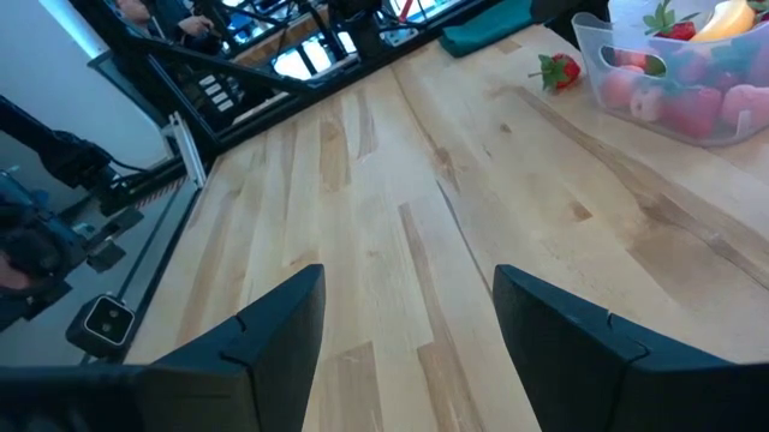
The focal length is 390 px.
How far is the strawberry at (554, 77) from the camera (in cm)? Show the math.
Actual span ≈ 3.4 cm
Edges: (554, 55), (554, 89)
Span in pixels = 89 - 55 = 34 px
Depth = focal length × actual span / span in pixels = 390 × 3.4 / 34 = 39.0 cm
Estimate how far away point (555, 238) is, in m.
0.269
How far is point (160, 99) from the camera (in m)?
0.685
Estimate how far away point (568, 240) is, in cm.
26.3
